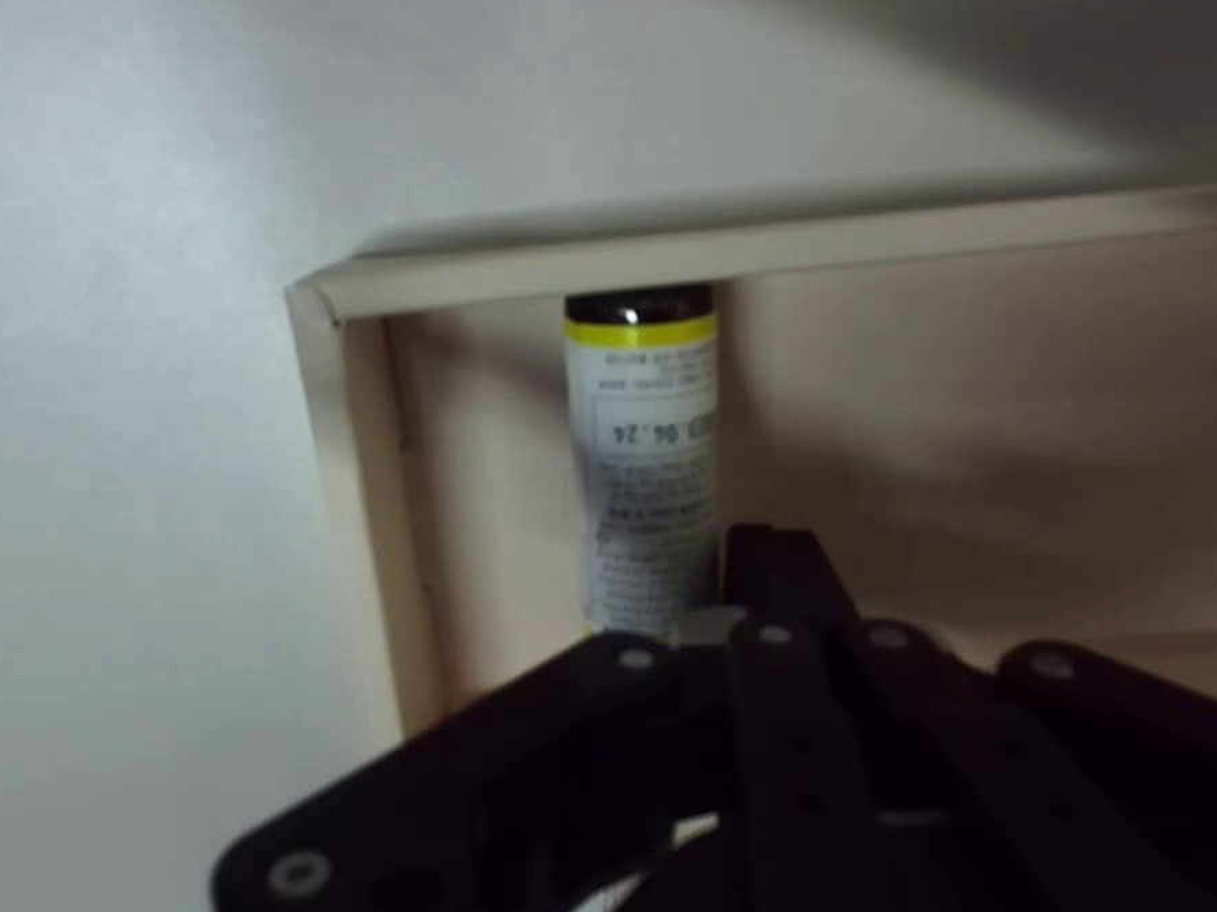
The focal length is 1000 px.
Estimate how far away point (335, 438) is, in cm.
16.0
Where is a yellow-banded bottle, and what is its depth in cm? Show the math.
Position in the image: (650, 451)
Endpoints: (575, 462), (716, 462)
Apparent span = 716 - 575 = 141 px
Actual span ≈ 2.2 cm
Depth = focal length × actual span / apparent span = 1000 × 2.2 / 141 = 15.6 cm
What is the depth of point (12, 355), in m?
0.177
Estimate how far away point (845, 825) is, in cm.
8.6
